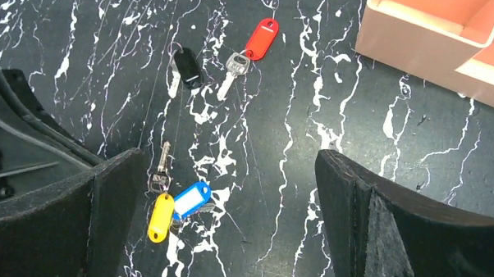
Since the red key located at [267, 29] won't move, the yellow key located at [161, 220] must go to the right in the image to meet it.
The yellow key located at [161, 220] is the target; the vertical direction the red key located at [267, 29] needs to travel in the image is down.
